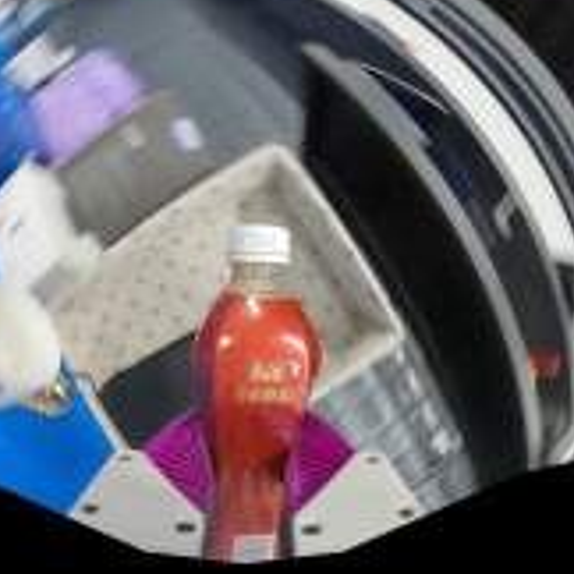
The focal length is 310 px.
What distance separates the white cup located at (8,341) from the camera? [m] Number only.
0.167

Camera distance of the red plastic bottle located at (256,384)? [m] Number only.
0.100

0.2 metres — is the pale woven mat located at (150,285) closer than that to the camera? (yes/no)
No

Which object lies further away from the lens, point (125,246) or point (377,221)?
point (377,221)

From where this photo was taken, how far away is the white box located at (33,221)? [m] Number only.
0.243

